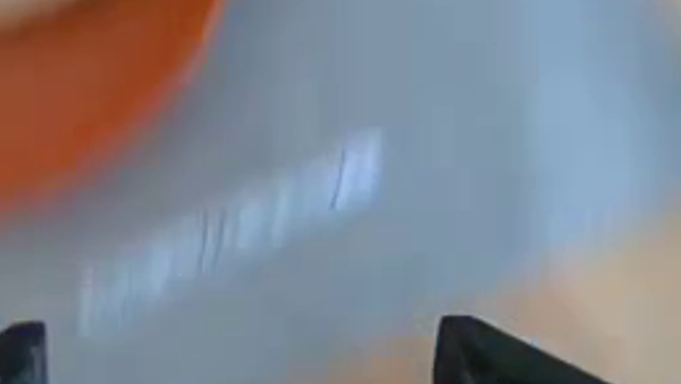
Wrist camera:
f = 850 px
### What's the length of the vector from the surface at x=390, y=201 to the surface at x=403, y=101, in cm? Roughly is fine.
3cm or so.

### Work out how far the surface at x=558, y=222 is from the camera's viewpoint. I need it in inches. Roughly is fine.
11in from the camera.

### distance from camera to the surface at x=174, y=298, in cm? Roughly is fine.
The camera is 27cm from the surface at x=174, y=298.

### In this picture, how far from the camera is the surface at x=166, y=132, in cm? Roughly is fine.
Approximately 27cm.

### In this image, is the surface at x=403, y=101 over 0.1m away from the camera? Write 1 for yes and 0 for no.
1

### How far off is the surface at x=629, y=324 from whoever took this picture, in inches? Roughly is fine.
Roughly 11in.

